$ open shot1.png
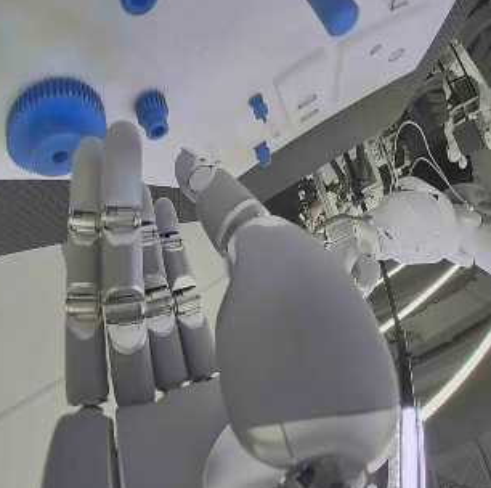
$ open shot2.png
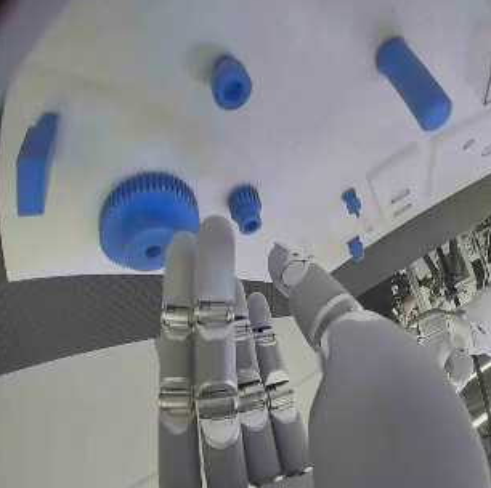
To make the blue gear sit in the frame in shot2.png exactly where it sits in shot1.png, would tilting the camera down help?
Yes.
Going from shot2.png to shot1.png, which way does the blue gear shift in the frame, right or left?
Left.
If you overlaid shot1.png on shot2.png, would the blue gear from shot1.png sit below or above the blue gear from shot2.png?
Above.
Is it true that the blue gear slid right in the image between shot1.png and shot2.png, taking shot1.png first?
Yes.
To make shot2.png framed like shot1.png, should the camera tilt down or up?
Down.
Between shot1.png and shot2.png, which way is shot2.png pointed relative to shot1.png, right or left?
Left.
